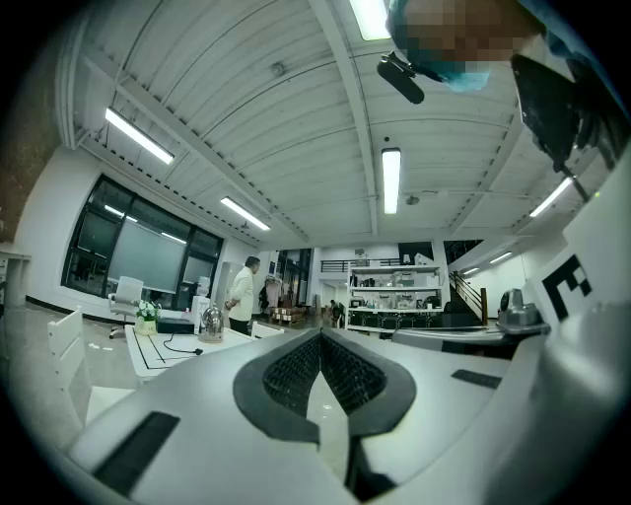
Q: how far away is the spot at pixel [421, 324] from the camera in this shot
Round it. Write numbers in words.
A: Two hundred thirty-nine centimetres.
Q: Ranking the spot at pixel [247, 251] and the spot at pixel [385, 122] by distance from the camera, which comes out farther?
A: The spot at pixel [247, 251].
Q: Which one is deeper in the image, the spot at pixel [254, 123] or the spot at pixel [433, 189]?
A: The spot at pixel [433, 189].
